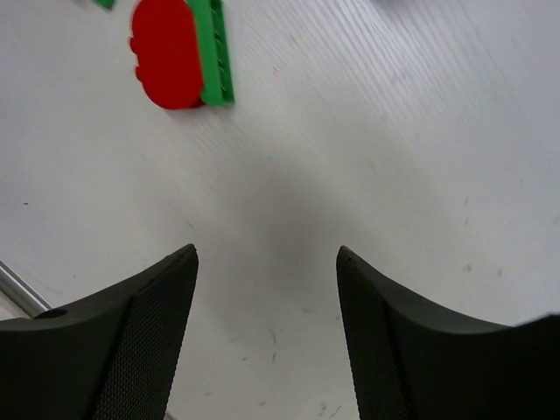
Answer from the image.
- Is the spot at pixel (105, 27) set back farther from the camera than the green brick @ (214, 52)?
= Yes.
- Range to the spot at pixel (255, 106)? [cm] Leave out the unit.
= 23
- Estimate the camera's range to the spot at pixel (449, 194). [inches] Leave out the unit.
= 9
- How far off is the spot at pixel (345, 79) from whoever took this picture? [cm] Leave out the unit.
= 22
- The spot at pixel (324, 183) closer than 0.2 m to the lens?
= No.
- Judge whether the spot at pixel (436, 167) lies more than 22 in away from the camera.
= No.
